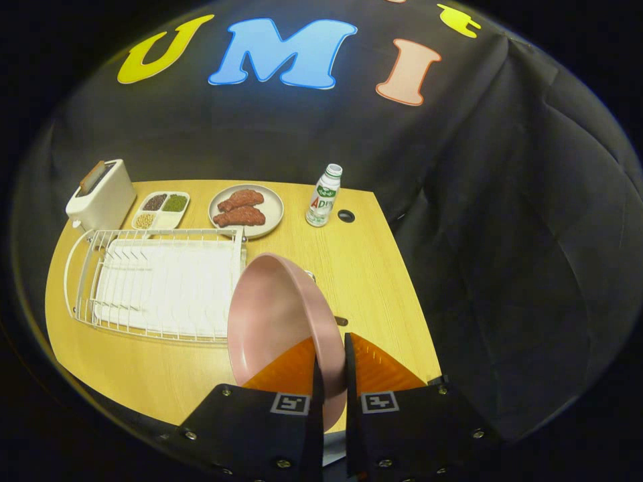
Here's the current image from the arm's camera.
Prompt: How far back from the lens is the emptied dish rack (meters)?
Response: 0.360 m.

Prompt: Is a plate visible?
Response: Yes.

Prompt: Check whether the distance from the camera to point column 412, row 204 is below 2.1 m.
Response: Yes.

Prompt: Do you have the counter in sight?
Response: Yes.

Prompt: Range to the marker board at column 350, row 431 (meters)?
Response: Not in this picture.

